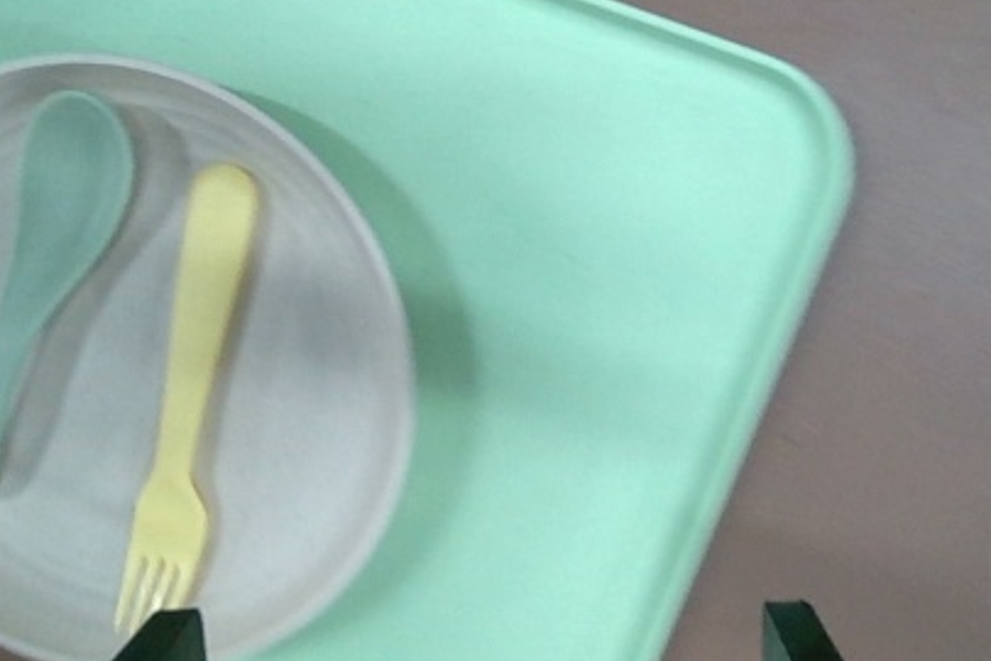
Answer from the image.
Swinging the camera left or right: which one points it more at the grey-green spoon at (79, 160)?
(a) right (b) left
(b)
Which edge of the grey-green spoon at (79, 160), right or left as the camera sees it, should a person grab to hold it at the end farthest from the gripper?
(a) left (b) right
(a)
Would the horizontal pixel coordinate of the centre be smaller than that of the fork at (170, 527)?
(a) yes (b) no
(b)
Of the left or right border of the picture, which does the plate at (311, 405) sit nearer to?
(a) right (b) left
(b)
